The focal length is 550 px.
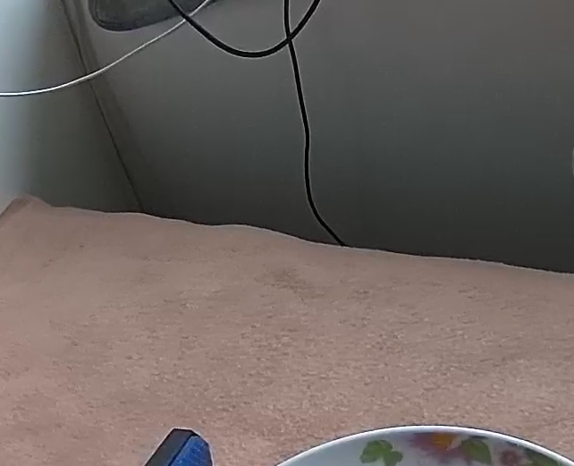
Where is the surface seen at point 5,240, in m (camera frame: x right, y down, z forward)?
(-0.258, 0.000, 0.455)

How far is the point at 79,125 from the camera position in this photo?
0.573 m

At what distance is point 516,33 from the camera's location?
0.329 meters

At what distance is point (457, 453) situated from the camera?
181 millimetres

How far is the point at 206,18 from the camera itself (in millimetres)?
444

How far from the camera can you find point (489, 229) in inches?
16.78

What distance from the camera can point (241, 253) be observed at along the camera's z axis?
349 mm

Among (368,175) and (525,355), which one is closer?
(525,355)

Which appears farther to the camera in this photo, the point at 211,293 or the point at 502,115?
the point at 502,115

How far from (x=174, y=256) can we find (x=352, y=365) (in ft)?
0.516

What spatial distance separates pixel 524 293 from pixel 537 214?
153 millimetres

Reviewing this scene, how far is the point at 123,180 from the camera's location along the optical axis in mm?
642

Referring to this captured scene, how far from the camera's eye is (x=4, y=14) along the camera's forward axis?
459mm

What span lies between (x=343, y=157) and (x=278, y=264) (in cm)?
15.7

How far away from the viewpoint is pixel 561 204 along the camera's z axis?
38.1cm

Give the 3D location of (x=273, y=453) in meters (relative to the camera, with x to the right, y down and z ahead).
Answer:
(-0.009, 0.097, 0.233)

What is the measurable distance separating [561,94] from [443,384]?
224 mm

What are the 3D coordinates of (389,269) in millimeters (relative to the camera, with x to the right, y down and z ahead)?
(58, 21, 307)

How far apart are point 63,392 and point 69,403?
12 mm

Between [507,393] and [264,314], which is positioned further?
[264,314]

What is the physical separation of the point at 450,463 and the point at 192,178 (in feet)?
1.465

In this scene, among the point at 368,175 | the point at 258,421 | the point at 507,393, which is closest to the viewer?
the point at 507,393

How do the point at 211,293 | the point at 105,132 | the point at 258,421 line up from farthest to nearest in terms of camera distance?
the point at 105,132, the point at 211,293, the point at 258,421
